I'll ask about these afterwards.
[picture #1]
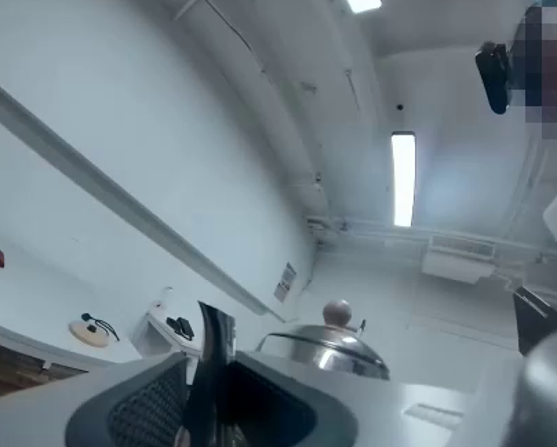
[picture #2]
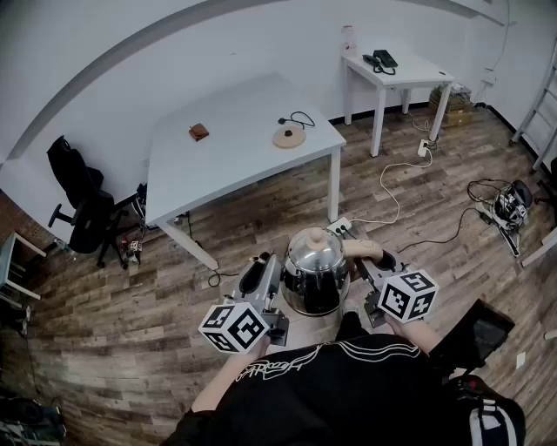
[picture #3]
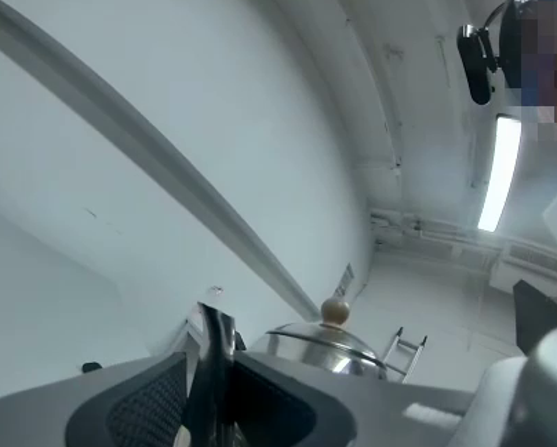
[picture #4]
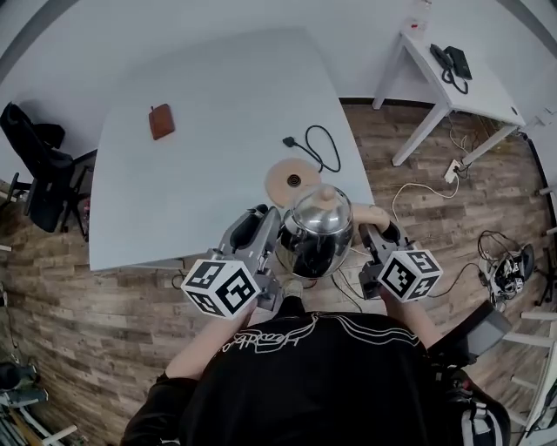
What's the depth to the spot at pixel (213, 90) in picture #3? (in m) 1.03m
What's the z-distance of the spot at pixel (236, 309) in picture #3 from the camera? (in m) 1.53m
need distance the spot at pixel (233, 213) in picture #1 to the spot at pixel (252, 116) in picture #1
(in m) 1.16m
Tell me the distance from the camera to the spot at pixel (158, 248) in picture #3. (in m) 1.00m
